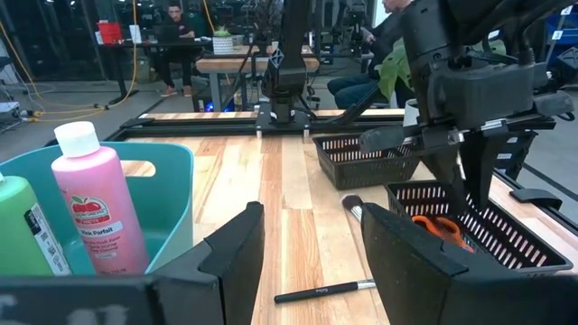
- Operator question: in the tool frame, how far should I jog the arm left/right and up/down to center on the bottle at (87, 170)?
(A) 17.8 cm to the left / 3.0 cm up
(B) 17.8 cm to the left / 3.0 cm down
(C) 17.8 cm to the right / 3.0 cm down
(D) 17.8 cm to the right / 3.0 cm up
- B
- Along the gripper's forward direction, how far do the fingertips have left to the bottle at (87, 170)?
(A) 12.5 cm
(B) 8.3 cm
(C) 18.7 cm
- A
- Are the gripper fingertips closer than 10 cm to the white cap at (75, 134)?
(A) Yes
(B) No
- B
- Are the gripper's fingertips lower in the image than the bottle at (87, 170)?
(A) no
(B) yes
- B
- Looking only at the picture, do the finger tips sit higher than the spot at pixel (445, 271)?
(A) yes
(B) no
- A
